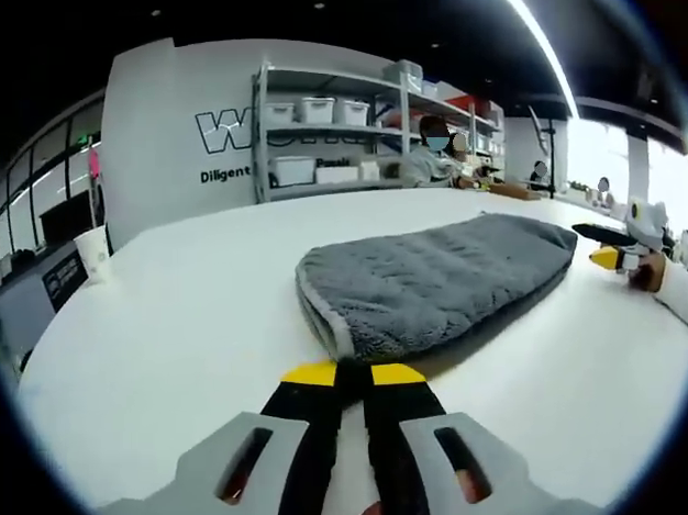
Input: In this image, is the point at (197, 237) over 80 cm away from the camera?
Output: Nope.
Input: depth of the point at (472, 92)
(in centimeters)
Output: Somewhere near 334.8 cm.
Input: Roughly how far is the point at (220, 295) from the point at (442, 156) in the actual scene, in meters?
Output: ~1.726 m
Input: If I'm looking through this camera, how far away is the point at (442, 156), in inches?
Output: About 58.8 in.
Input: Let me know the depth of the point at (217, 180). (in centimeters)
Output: About 202.8 cm.
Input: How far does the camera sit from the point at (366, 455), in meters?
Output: It's 0.070 m away.
